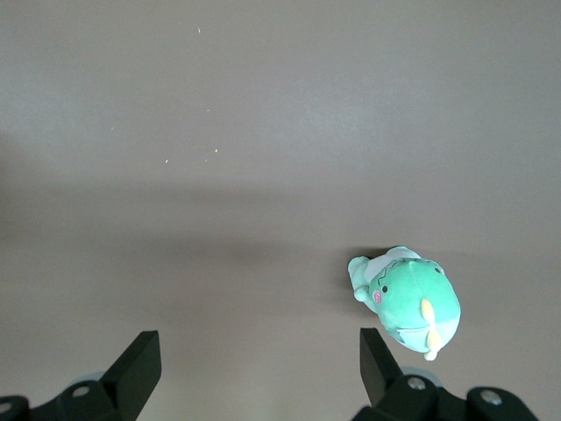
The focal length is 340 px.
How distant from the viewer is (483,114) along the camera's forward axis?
0.518m

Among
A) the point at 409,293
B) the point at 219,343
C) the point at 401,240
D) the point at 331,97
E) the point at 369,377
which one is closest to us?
the point at 369,377

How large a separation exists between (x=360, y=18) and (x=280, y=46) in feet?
0.408

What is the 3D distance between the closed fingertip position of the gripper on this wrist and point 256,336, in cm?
45.7

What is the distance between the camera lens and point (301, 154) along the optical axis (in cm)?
53.5

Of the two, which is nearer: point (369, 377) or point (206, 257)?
point (369, 377)

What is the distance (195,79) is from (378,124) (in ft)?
0.954

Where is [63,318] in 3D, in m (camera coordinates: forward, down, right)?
(0.593, 0.189, -0.387)

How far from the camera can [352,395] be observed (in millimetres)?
608

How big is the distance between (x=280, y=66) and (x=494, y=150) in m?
0.359

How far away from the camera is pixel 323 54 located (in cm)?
50.8

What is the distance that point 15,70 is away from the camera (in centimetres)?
52.1

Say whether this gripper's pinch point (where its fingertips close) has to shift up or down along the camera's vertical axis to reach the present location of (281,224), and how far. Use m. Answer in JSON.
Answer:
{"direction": "up", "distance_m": 0.038}

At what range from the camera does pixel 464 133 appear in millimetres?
524

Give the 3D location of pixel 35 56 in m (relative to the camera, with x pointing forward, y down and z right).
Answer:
(0.517, -0.239, -0.380)

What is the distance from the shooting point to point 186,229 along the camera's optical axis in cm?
56.0

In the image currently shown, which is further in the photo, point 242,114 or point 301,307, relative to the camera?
point 301,307

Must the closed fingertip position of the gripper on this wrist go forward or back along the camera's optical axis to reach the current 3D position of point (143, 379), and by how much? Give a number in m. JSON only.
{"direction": "back", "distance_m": 0.030}

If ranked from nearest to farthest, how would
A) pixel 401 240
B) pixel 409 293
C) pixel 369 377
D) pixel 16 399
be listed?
pixel 16 399
pixel 369 377
pixel 409 293
pixel 401 240

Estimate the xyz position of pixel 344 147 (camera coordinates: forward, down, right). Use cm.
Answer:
(53.2, -10.0, 9.8)

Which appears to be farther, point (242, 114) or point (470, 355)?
point (470, 355)

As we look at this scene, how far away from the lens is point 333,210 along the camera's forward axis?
21.63 inches

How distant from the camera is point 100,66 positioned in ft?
1.700

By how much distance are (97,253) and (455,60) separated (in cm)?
64.9

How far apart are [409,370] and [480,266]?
220mm

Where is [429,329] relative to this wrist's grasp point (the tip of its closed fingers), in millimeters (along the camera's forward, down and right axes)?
(222, 75, 178)

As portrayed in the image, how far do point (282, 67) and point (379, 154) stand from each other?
0.200 metres
